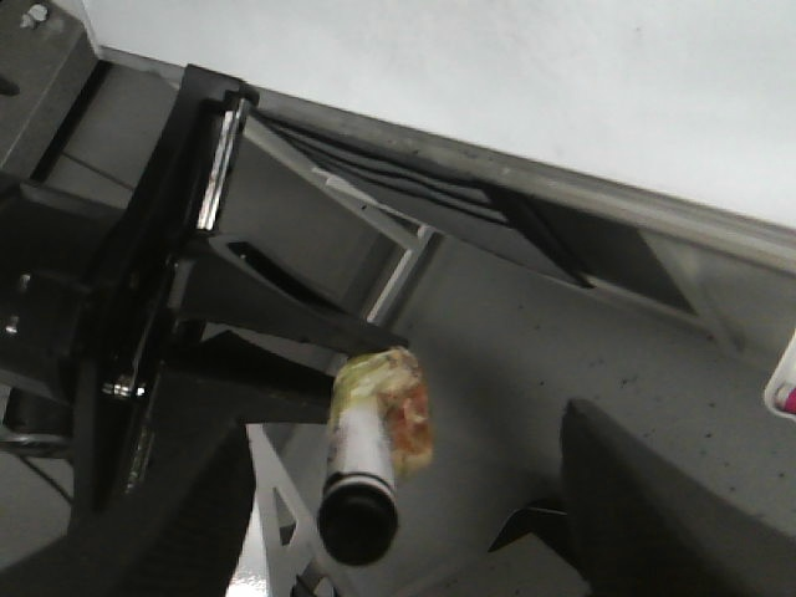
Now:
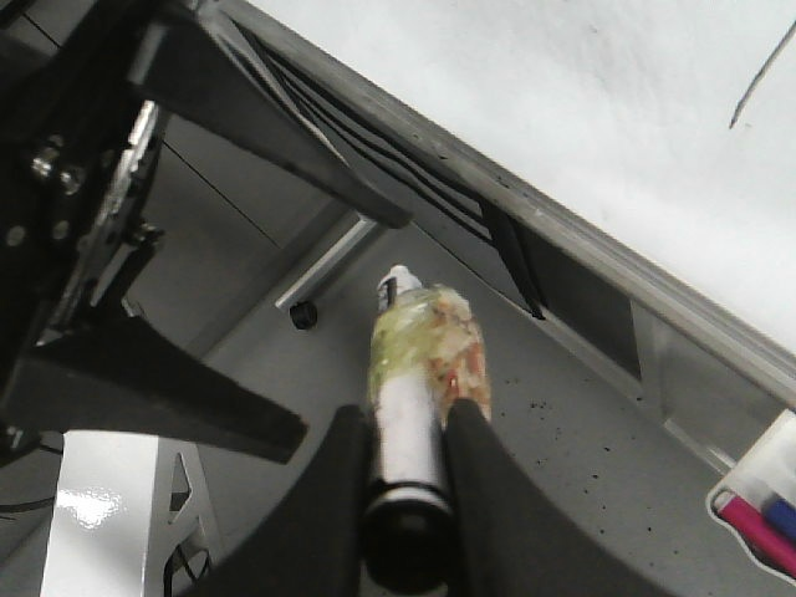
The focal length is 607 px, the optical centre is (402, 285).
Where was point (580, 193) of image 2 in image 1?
[533, 141]
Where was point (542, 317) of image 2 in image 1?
[591, 285]
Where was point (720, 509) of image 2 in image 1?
[783, 403]
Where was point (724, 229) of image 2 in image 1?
[656, 127]
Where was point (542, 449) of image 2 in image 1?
[646, 422]
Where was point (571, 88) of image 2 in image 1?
[494, 52]
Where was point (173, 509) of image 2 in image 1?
[284, 543]
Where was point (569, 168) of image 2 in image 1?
[516, 122]
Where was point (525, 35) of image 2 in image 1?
[443, 20]
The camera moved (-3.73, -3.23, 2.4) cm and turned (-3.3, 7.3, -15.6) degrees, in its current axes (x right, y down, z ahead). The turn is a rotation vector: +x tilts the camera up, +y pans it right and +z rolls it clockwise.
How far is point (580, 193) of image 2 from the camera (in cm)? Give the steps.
Match in image 1: (533, 141)
Lens distortion: small
Without the rotation = (533, 141) rotated by (3.3, -7.3, 15.6) degrees = (494, 138)
Shift in x = 494 - 580 = -86 px
Pixels from centre = 494 - 402 = 92 px
Depth = (focal length * move right - pixels from centre * move ahead) / shift = (607 * (-3.73) - 92 * 2.4) / (-86) = (-2264.11 - 220.8) / (-86) = -2484.91 / (-86) = 28.9 cm
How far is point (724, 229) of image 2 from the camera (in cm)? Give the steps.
Match in image 1: (656, 127)
Lens distortion: small
Without the rotation = (656, 127) rotated by (3.3, -7.3, 15.6) degrees = (609, 160)
Shift in x = 609 - 724 = -115 px
Pixels from centre = 609 - 402 = 207 px
Depth = (focal length * move right - pixels from centre * move ahead) / shift = (607 * (-3.73) - 207 * 2.4) / (-115) = (-2264.11 - 496.8) / (-115) = -2760.91 / (-115) = 24.0 cm
